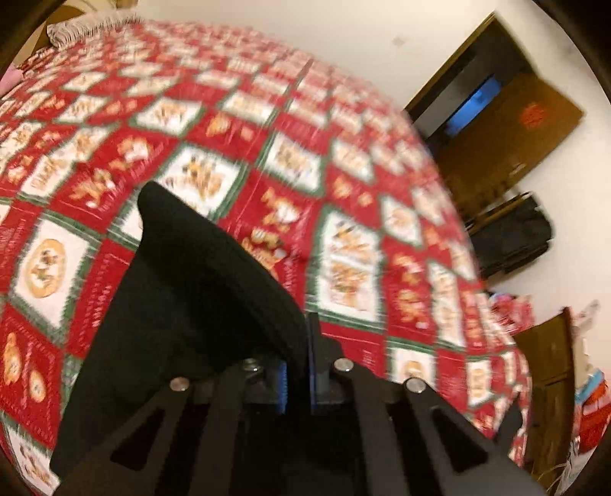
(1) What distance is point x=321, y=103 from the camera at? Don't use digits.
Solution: Three hundred ninety-one millimetres
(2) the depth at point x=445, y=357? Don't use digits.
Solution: Two hundred twenty millimetres
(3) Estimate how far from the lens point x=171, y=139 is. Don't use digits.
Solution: One hundred eighty-six millimetres
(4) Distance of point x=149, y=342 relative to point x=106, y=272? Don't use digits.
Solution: Sixty millimetres
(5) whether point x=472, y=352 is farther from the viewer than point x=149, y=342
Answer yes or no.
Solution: Yes
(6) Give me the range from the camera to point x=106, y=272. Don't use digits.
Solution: One hundred fourteen millimetres
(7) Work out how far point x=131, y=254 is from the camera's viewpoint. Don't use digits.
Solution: One hundred twenty-seven millimetres
